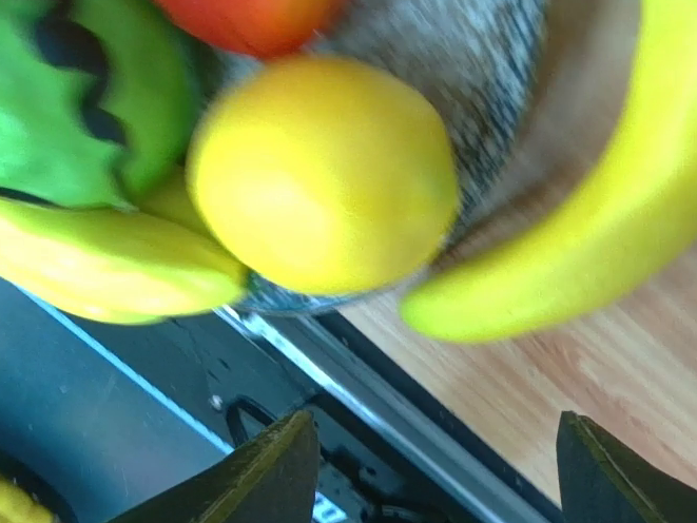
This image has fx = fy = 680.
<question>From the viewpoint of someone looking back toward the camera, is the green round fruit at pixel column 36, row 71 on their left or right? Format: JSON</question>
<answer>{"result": "right"}</answer>
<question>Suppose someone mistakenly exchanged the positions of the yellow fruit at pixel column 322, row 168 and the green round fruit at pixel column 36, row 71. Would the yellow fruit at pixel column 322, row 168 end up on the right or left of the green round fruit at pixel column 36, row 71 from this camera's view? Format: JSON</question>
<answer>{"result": "left"}</answer>
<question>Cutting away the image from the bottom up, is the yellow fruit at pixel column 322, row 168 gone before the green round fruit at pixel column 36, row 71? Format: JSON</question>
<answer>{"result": "yes"}</answer>
